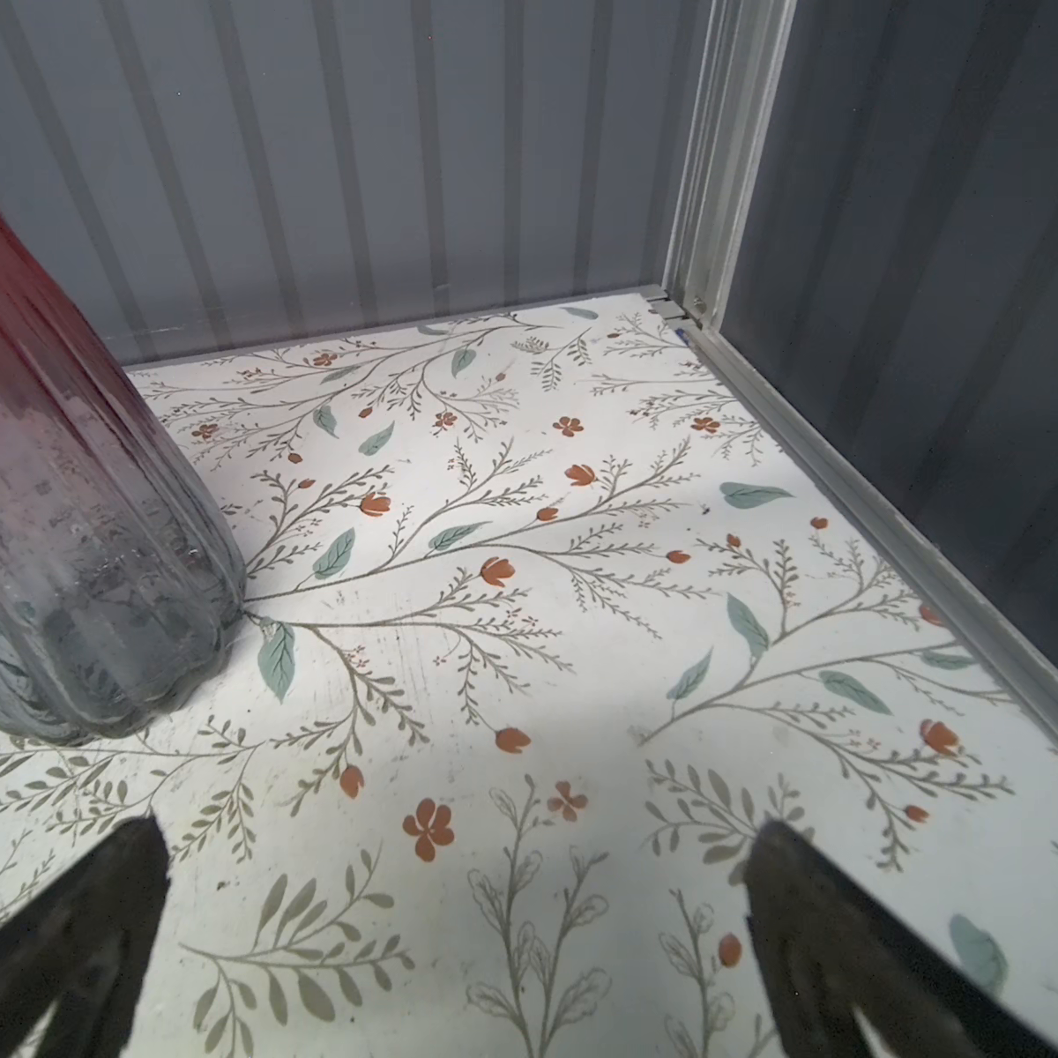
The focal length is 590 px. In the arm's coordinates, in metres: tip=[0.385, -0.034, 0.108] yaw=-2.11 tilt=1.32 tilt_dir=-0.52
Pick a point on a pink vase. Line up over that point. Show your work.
Pink vase: pixel (30, 516)
Where the gripper would land: (467, 1012)
Offset right in the picture: about -0.125 m
Offset up in the picture: about 0.096 m
Picture right, in the arm's axes = (cos(yaw), sin(yaw)) = (cos(-2.11), sin(-2.11)) = (-0.513, -0.858)
Picture up, in the arm's axes = (-sin(yaw), cos(yaw)) = (0.858, -0.513)
Move = offset right * picture right + offset up * picture up = -0.125 * (-0.513, -0.858) + 0.096 * (0.858, -0.513) = (0.146, 0.058) m
Goal = tip + move = (0.385, -0.034) + (0.146, 0.058) = (0.531, 0.024) m
Distance to move = sqrt(0.146^2 + 0.058^2) = 0.157 m
Lined up before moving (within 0.02 m)? 0.157 >= 0.02, so no
